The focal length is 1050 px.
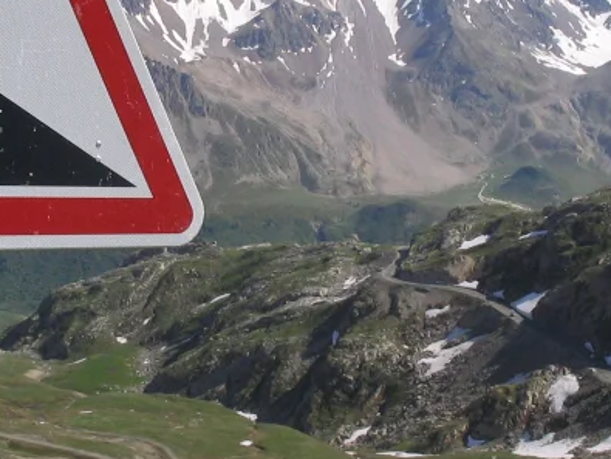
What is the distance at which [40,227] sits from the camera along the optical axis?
508cm

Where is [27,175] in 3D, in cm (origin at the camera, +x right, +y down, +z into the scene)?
(-136, -27, 505)

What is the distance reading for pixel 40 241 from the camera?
202 inches

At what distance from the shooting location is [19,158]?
5.05 m

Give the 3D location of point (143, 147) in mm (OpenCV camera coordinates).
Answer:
(-853, -431, 5446)

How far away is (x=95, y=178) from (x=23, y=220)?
0.46m

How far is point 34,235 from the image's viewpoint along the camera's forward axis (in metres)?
5.08

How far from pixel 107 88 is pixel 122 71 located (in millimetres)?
120

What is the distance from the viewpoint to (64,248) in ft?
17.3

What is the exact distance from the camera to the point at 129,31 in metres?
5.35

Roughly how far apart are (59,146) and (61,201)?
280 mm

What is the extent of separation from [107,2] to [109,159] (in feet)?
2.64

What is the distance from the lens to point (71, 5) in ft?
16.9

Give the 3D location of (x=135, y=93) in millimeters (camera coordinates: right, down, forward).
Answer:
(-894, -715, 5435)

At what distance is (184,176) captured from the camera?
18.3 ft

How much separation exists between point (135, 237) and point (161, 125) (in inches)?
24.2

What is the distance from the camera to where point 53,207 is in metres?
5.14
